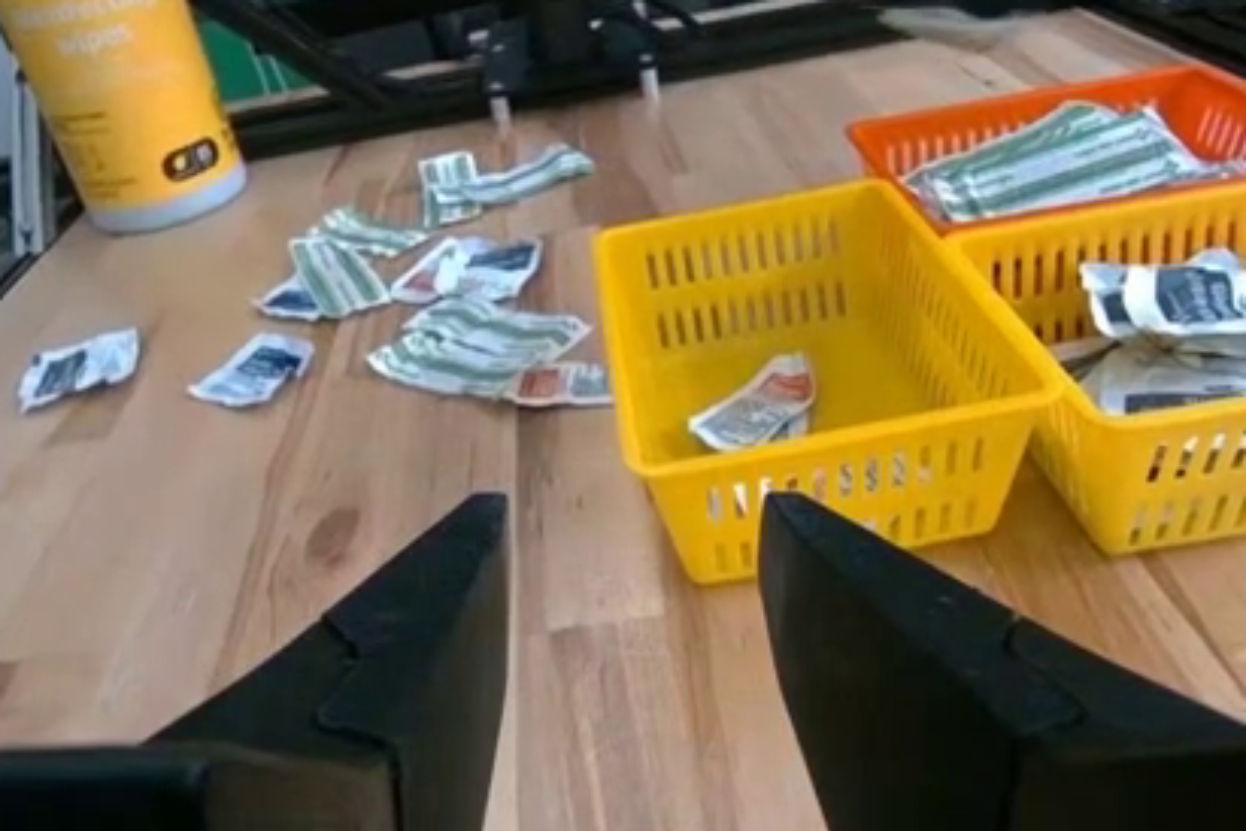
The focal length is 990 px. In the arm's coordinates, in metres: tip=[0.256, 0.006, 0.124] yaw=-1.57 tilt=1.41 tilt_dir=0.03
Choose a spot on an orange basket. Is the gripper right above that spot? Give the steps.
Orange basket: at (1226, 116)
Where the gripper would land: below the image
Offset right in the image ≈ 0.245 m
Offset up in the image ≈ 0.304 m
Image right, in the arm's axes = (cos(yaw), sin(yaw)) = (cos(-1.57), sin(-1.57)) = (0.001, -1.000)
Image up, in the arm's axes = (-sin(yaw), cos(yaw)) = (1.000, 0.001)
Move = offset right × image right + offset up × image up = 0.245 × (0.001, -1.000) + 0.304 × (1.000, 0.001) = (0.304, -0.245) m
New position = tip + move = (0.256, 0.006) + (0.304, -0.245) = (0.560, -0.239) m
Length of the move = √(0.304² + (-0.245)²) = 0.390 m
Lined up (within 0.02 m)? 0.390 ≥ 0.02, so no
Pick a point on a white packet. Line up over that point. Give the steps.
White packet: at (68, 371)
Where the gripper would land: below the image
Offset right in the image ≈ -0.275 m
Offset up in the image ≈ 0.326 m
Image right, in the arm's axes = (cos(yaw), sin(yaw)) = (cos(-1.57), sin(-1.57)) = (0.001, -1.000)
Image up, in the arm's axes = (-sin(yaw), cos(yaw)) = (1.000, 0.001)
Move = offset right × image right + offset up × image up = -0.275 × (0.001, -1.000) + 0.326 × (1.000, 0.001) = (0.326, 0.275) m
New position = tip + move = (0.256, 0.006) + (0.326, 0.275) = (0.582, 0.281) m
Length of the move = √(0.326² + 0.275²) = 0.426 m
Lined up before moving (within 0.02 m)? 0.426 ≥ 0.02, so no
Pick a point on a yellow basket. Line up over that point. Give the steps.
Yellow basket: at (817, 271)
Where the gripper would land: below the image
Offset right in the image ≈ 0.072 m
Offset up in the image ≈ 0.267 m
Image right, in the arm's axes = (cos(yaw), sin(yaw)) = (cos(-1.57), sin(-1.57)) = (0.001, -1.000)
Image up, in the arm's axes = (-sin(yaw), cos(yaw)) = (1.000, 0.001)
Move = offset right × image right + offset up × image up = 0.072 × (0.001, -1.000) + 0.267 × (1.000, 0.001) = (0.267, -0.072) m
New position = tip + move = (0.256, 0.006) + (0.267, -0.072) = (0.523, -0.066) m
Length of the move = √(0.267² + (-0.072)²) = 0.277 m
Lined up before moving (within 0.02 m)? 0.277 ≥ 0.02, so no
